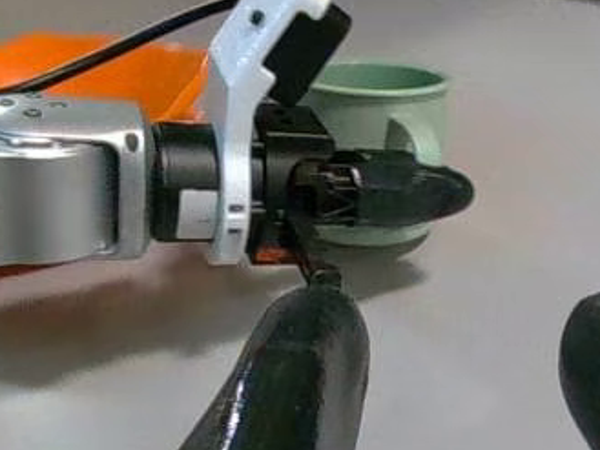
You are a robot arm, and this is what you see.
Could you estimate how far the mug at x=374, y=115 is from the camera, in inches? 13.4 in
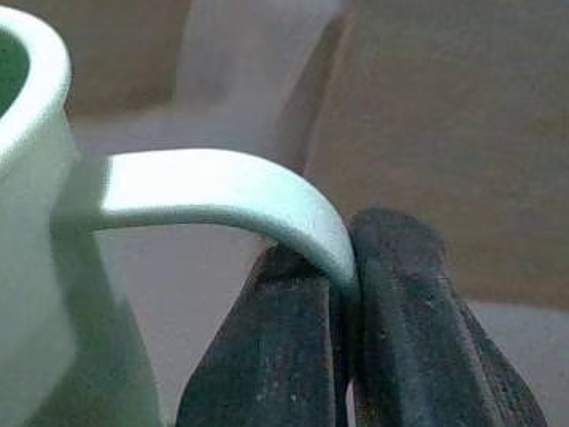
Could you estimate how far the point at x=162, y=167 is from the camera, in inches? 3.1 in
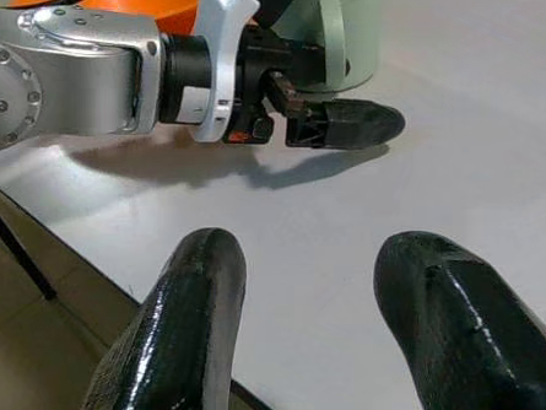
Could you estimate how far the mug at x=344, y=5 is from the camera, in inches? 12.9 in
